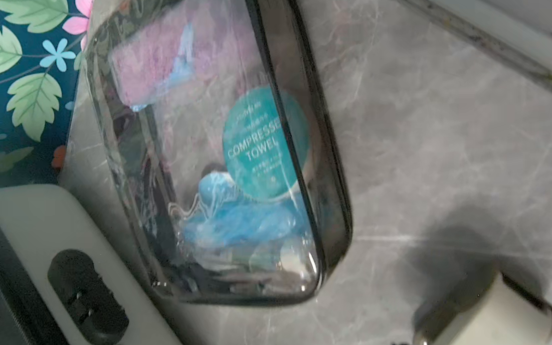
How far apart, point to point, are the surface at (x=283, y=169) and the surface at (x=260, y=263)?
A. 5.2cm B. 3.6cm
A
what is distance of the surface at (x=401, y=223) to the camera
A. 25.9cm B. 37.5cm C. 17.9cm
C
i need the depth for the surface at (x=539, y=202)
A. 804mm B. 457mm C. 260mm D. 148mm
D
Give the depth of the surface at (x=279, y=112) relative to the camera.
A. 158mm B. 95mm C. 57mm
A
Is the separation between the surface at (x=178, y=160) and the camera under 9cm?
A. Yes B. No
B
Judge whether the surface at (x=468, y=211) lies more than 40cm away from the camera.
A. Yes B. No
B
